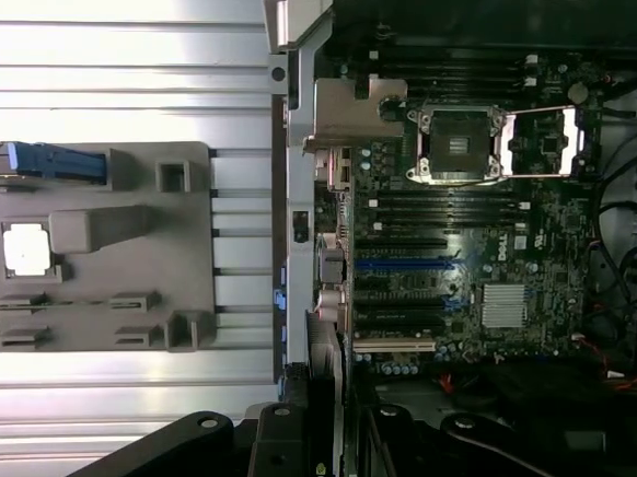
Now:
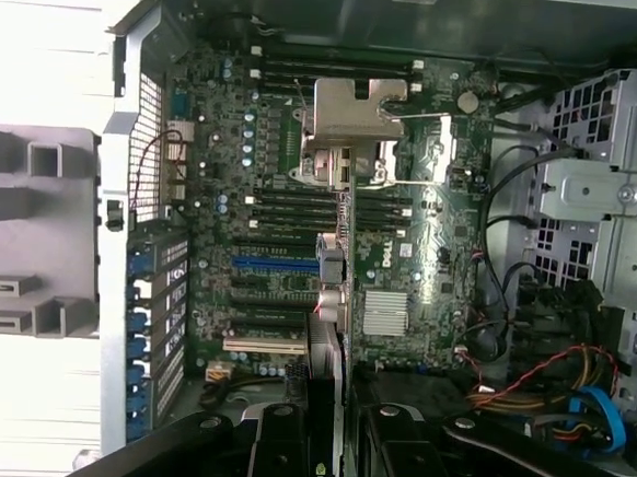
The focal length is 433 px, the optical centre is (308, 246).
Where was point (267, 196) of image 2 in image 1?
[384, 198]
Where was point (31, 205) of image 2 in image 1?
[149, 221]
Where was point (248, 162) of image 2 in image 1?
[368, 165]
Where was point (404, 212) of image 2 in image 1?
[521, 206]
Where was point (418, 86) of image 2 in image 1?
[533, 81]
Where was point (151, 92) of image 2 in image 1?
hidden
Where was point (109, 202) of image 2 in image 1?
[295, 213]
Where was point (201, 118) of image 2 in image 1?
hidden
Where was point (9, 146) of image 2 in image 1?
[127, 164]
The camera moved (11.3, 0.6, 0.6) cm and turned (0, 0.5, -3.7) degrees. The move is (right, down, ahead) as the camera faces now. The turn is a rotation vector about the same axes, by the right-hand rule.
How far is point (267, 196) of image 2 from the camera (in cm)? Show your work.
In image 1: (384, 198)
Lens distortion: small
Without the rotation = (384, 198) rotated by (0, -0.5, 3.7) degrees = (383, 203)
Shift in x = 383 − 267 = 116 px
Pixels from centre = 383 − 308 = 75 px
Depth = (focal length × move right − pixels from centre × move ahead) / shift = (433 × 11.3 − 75 × 0.6) / 116 = (4892.9 − 45) / 116 = 4847.9 / 116 = 41.8 cm
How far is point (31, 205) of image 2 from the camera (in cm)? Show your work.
In image 1: (149, 221)
Lens distortion: small
Without the rotation = (149, 221) rotated by (0, -0.5, 3.7) degrees = (147, 211)
Shift in x = 147 − 31 = 116 px
Pixels from centre = 147 − 308 = -161 px
Depth = (focal length × move right − pixels from centre × move ahead) / shift = (433 × 11.3 − (-161) × 0.6) / 116 = (4892.9 − (-96.6)) / 116 = 4989.5 / 116 = 43.0 cm
